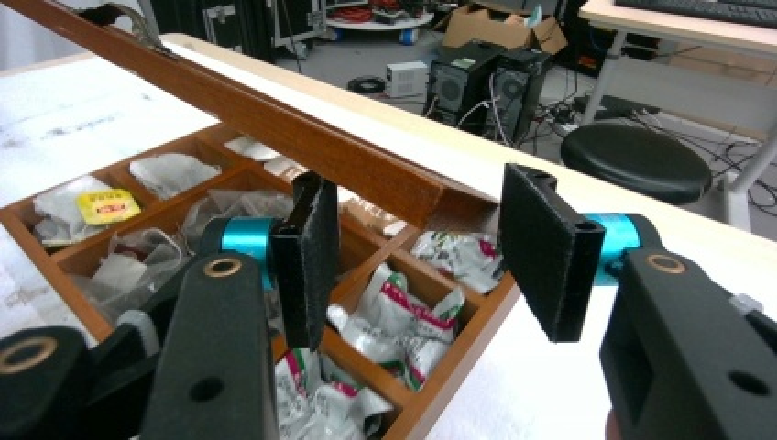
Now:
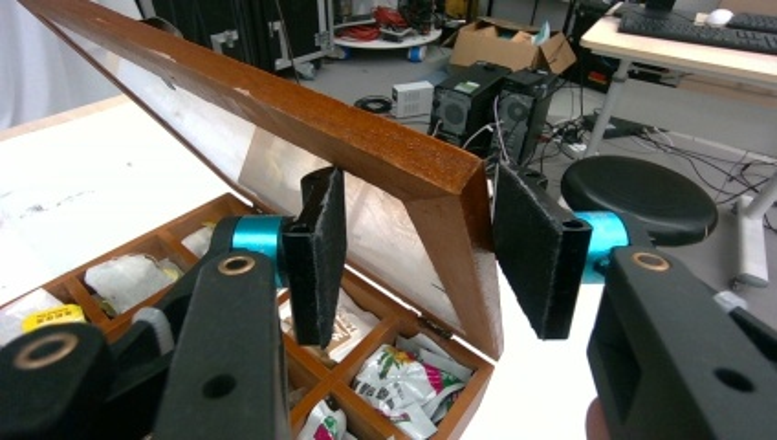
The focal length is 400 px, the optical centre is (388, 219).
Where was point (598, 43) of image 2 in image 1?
[596, 13]
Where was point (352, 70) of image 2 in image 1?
[344, 52]
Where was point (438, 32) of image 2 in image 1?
[430, 15]
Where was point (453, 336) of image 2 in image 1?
hidden
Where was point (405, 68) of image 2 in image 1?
[398, 51]
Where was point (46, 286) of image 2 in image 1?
[92, 175]
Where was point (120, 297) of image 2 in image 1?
[168, 185]
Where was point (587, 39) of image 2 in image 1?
[585, 10]
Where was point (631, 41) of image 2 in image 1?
[627, 12]
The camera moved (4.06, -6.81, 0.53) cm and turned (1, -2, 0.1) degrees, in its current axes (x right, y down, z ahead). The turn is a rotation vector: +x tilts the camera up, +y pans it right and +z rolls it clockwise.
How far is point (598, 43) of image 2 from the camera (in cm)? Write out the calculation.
Match in image 1: (596, 13)
Lens distortion: small
With the camera's turn undone = (596, 13) rotated by (-1, 2, -0.1) degrees = (612, 18)
Shift in y = 18 − 43 = -25 px
Pixels from centre = 18 − 219 = -201 px
Depth = (focal length × move down − pixels from centre × move ahead) / shift = (400 × (-6.81) − (-201) × 0.53) / (-25) = (-2724 − (-106.53)) / (-25) = -2617.47 / (-25) = 104.7 cm
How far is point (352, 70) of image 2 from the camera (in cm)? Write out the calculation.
Match in image 1: (344, 52)
Lens distortion: small
With the camera's turn undone = (344, 52) rotated by (-1, 2, -0.1) degrees = (358, 61)
Shift in y = 61 − 70 = -9 px, too small to triangulate
Estimated depth ≈ 258.6 cm
